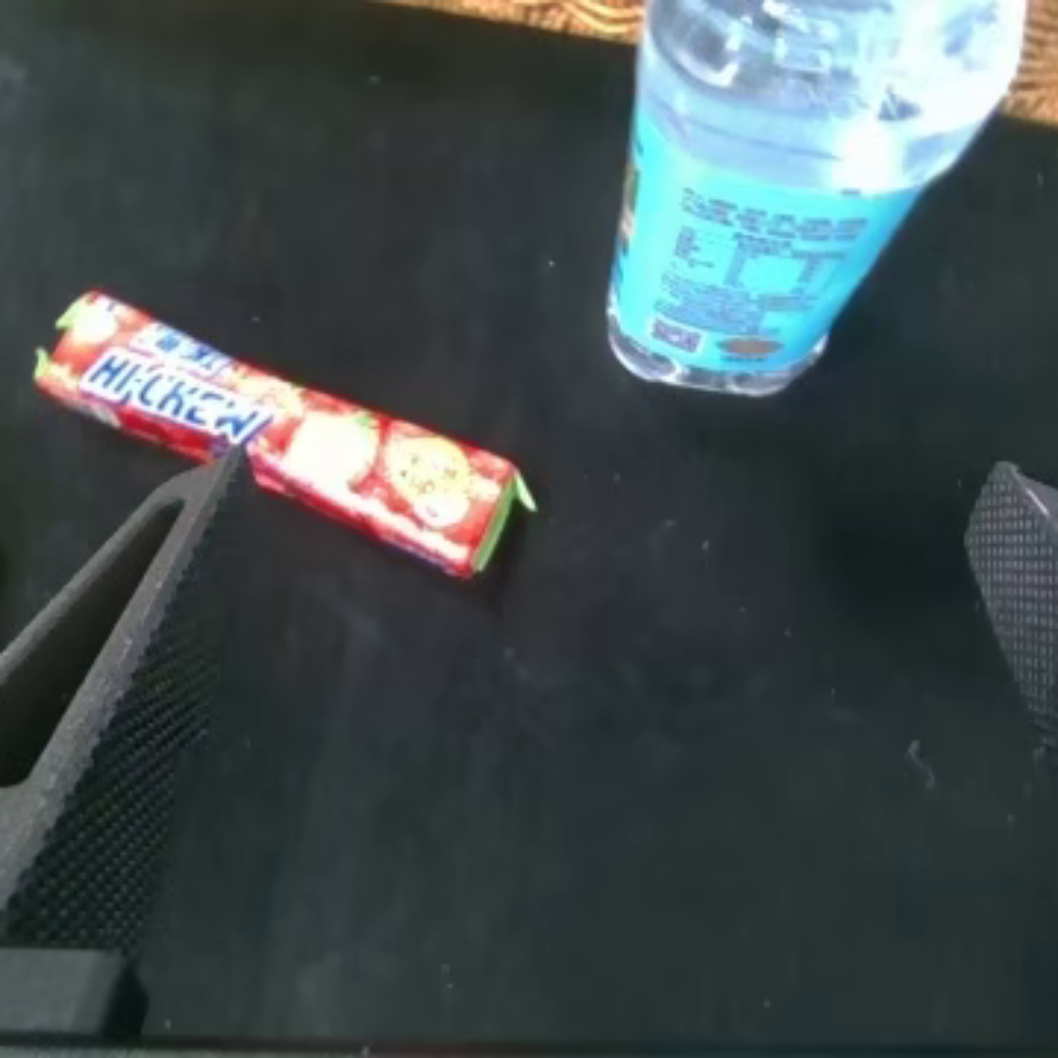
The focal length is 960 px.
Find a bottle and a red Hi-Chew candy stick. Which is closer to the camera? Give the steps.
Bottle: at (815, 101), depth ≈ 14.1 cm
Red Hi-Chew candy stick: at (362, 465), depth ≈ 23.6 cm
Compare the depths: 14.1 < 23.6
Closer: bottle
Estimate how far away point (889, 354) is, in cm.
25.5
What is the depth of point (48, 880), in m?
0.07
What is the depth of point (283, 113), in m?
0.28
